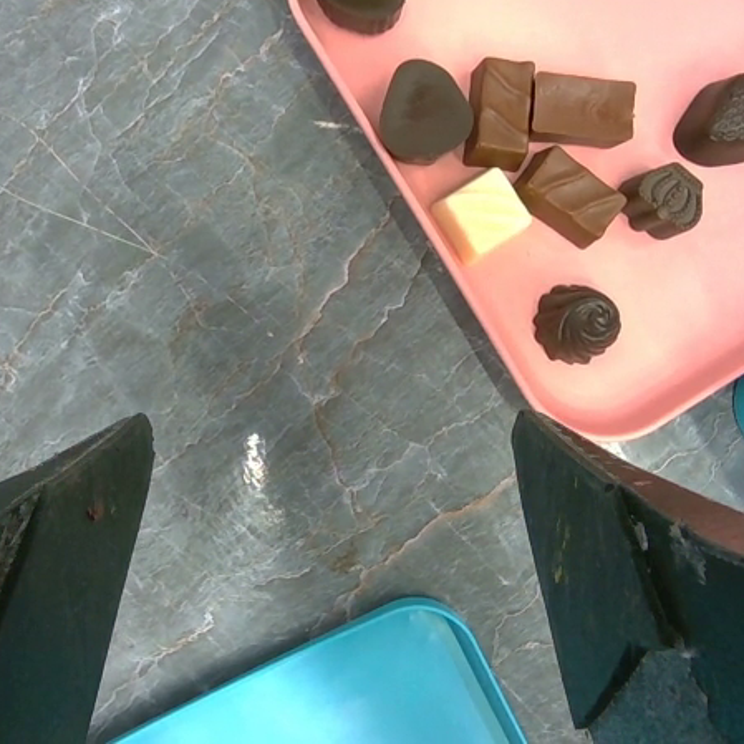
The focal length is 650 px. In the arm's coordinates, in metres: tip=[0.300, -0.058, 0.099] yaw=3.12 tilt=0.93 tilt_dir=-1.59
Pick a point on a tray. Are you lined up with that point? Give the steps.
Tray: at (711, 300)
Going straight down, the gripper lands at: (336, 411)
Gap right in the picture ≈ 0.139 m
Gap up in the picture ≈ 0.040 m
Picture right, in the arm's axes = (cos(yaw), sin(yaw)) = (cos(3.12), sin(3.12)) = (-1.000, 0.022)
Picture up, in the arm's axes = (-sin(yaw), cos(yaw)) = (-0.022, -1.000)
Move = gap right × picture right + gap up × picture up = 0.139 × (-1.000, 0.022) + 0.040 × (-0.022, -1.000) = (-0.140, -0.037) m
Target = tip + move = (0.300, -0.058) + (-0.140, -0.037) = (0.160, -0.095) m
Length of the move = √((-0.140)² + (-0.037)²) = 0.145 m
Lined up (within 0.02 m)? 0.145 ≥ 0.02, so no
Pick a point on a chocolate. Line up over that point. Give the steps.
Chocolate: at (729, 121)
Going straight down, the gripper lands at: (336, 411)
Gap right in the picture ≈ 0.138 m
Gap up in the picture ≈ 0.101 m
Picture right, in the arm's axes = (cos(yaw), sin(yaw)) = (cos(3.12), sin(3.12)) = (-1.000, 0.022)
Picture up, in the arm's axes = (-sin(yaw), cos(yaw)) = (-0.022, -1.000)
Move = gap right × picture right + gap up × picture up = 0.138 × (-1.000, 0.022) + 0.101 × (-0.022, -1.000) = (-0.140, -0.098) m
Target = tip + move = (0.300, -0.058) + (-0.140, -0.098) = (0.160, -0.156) m
Length of the move = √((-0.140)² + (-0.098)²) = 0.171 m
Lined up to begin with (within 0.02 m)? 0.171 ≥ 0.02, so no
